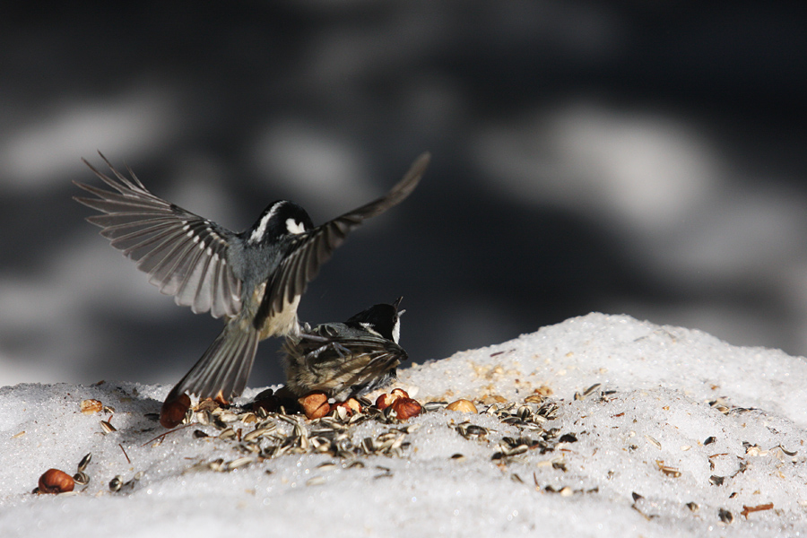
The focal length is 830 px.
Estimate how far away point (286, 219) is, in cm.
25.9
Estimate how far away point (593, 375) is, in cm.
31.5
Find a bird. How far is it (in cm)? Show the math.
Location: (227, 264)
Edges: (87, 219), (399, 203)
Span in the image = sqrt((399 - 87)^2 + (219 - 203)^2) = 312 px
Actual span ≈ 9.5 cm
Distance = focal length * actual span / span in the image = 830 * 9.5 / 312 = 25.3 cm
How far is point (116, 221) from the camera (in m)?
0.252
